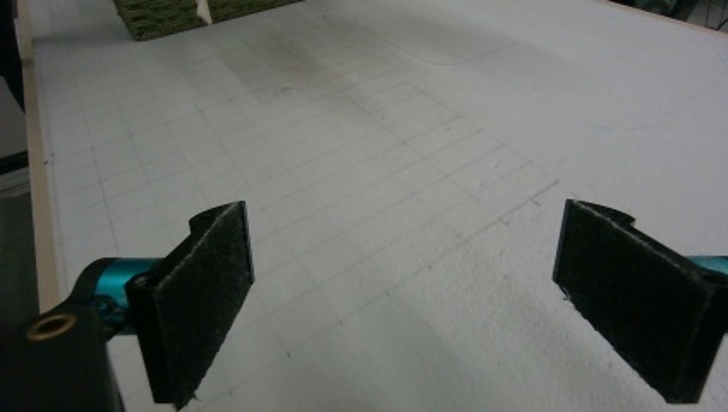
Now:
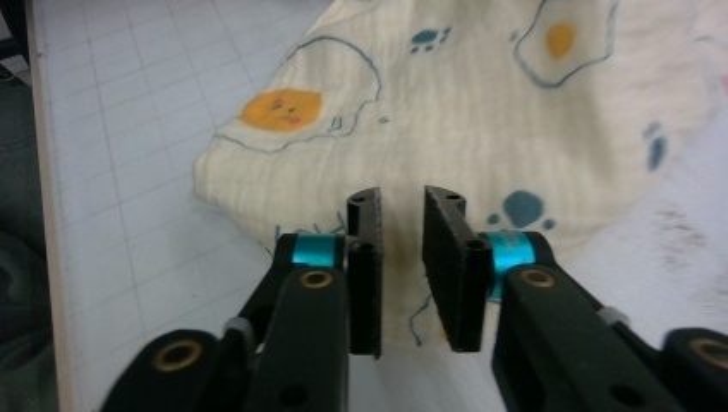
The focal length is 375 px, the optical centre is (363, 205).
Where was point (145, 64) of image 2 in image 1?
[143, 162]
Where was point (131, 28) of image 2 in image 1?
[130, 136]
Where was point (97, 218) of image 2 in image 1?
hidden
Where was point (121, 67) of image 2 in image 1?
[121, 166]
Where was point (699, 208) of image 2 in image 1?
hidden
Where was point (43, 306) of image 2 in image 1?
out of view
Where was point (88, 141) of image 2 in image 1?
[92, 226]
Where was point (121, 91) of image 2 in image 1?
[122, 184]
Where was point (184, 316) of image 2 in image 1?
hidden
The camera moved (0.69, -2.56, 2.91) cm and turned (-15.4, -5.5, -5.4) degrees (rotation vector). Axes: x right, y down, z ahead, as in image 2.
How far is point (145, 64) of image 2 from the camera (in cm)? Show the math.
Same point in image 1: (143, 162)
Lens distortion: small
Corrected for the turn = (143, 162) rotated by (15.4, 5.5, 5.4) degrees = (184, 39)
Disparity in x = 184 - 145 = 39 px
Pixels from centre = 184 - 363 = -179 px
Depth = (focal length * move right - pixels from centre * move ahead) / disparity = (375 * 0.69 - (-179) * 2.91) / 39 = (258.75 - (-520.89)) / 39 = 779.64 / 39 = 20.0 cm
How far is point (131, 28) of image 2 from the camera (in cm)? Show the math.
Same point in image 1: (130, 136)
Lens distortion: small
Corrected for the turn = (130, 136) rotated by (15.4, 5.5, 5.4) degrees = (170, 9)
Disparity in x = 170 - 131 = 39 px
Pixels from centre = 170 - 363 = -193 px
Depth = (focal length * move right - pixels from centre * move ahead) / disparity = (375 * 0.69 - (-193) * 2.91) / 39 = (258.75 - (-561.63)) / 39 = 820.38 / 39 = 21.0 cm
